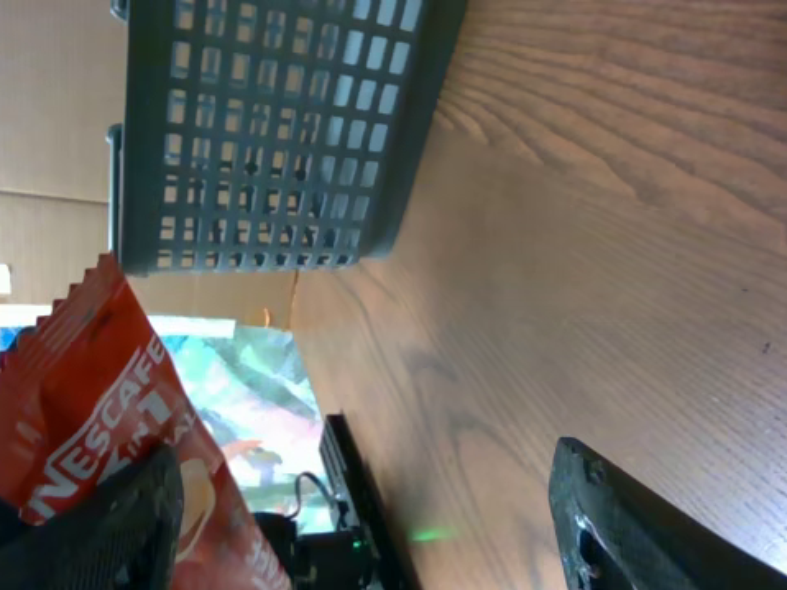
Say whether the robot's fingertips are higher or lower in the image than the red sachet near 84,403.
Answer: lower
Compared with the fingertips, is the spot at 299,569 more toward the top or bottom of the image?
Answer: bottom
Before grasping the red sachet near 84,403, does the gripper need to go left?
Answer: yes
